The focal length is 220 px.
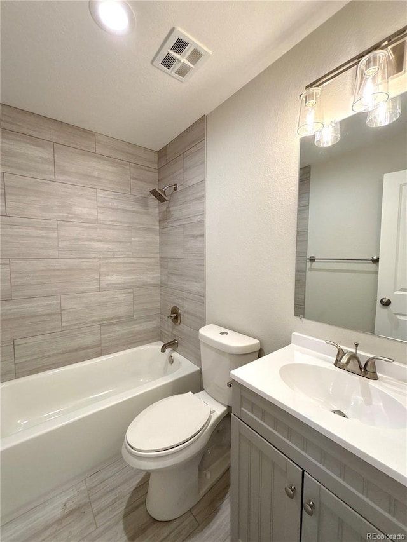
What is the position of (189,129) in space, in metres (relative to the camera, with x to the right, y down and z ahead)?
(-0.12, -1.22, 1.86)

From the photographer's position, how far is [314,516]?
681 millimetres

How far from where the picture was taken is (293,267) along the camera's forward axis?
1179mm

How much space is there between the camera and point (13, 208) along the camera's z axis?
1.63m

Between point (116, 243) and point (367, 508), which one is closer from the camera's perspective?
point (367, 508)

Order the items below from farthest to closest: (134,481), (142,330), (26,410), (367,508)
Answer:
1. (142,330)
2. (26,410)
3. (134,481)
4. (367,508)

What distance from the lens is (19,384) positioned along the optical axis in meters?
1.66

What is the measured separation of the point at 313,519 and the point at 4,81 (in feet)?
8.62

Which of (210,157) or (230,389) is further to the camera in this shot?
(210,157)

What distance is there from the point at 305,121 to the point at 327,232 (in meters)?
0.53

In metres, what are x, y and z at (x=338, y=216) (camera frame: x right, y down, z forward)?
(0.63, -0.26, 1.01)

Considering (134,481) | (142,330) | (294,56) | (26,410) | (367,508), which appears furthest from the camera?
(142,330)

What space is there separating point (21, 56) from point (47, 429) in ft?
6.87

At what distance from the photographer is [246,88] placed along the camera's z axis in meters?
1.38

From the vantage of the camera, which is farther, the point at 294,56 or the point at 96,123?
the point at 96,123

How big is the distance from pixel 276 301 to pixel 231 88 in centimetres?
141

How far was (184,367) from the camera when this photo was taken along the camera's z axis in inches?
74.5

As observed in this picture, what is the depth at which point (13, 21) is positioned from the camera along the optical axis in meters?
1.00

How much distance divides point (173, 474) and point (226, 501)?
414mm

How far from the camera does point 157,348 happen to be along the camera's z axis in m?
2.32

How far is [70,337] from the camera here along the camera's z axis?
1.91m

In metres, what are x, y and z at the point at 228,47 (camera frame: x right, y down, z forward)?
(0.13, -1.17, 1.13)

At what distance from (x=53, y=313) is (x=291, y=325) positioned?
1869 mm
